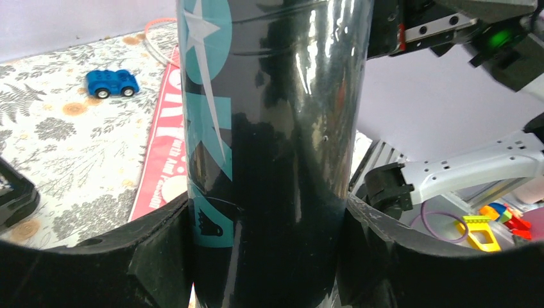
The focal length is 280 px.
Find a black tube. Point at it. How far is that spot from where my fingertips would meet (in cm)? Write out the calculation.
Where the fingertips would meet: at (269, 191), depth ≈ 14.9 cm
Black tube: at (274, 52), depth ≈ 7.0 cm
Forward = object depth − fingertip depth = 7.0 − 14.9 = -7.9 cm
Right of the fingertips ≈ 0.3 cm
Down from the fingertips ≈ -4.5 cm
Total distance = √(forward² + right² + down²) = √((-7.9)² + 0.3² + (-4.5)²) = 9.1 cm
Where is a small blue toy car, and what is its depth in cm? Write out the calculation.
Position in the image: (108, 83)
Edges: (112, 71), (113, 94)
Size in the image = √((113 − 112)² + (94 − 71)²) = 23 px
True size ≈ 4.9 cm
Distance = focal length × true size ÷ size in the image = 280 × 4.9 ÷ 23 = 59.7 cm
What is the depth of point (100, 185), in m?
0.452
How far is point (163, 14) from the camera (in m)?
0.827
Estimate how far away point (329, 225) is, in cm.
9.4
